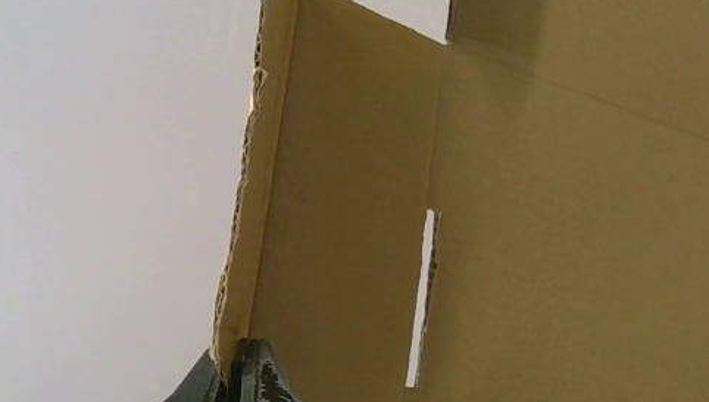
The spot at pixel <492, 180> is at a depth of 224 mm.
The estimated depth of the spot at pixel <662, 150> from the camera is 255 mm.
When the spot at pixel <155, 27> and the spot at pixel <419, 198> are compared by distance to the camera, the closer is the spot at pixel <419, 198>.
